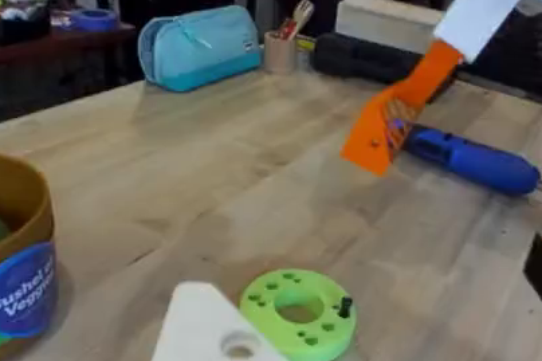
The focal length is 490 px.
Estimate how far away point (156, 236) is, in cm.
44.2
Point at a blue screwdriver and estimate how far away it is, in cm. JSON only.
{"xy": [490, 167], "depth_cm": 55.7}
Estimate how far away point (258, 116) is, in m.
0.67
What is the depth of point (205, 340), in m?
0.09
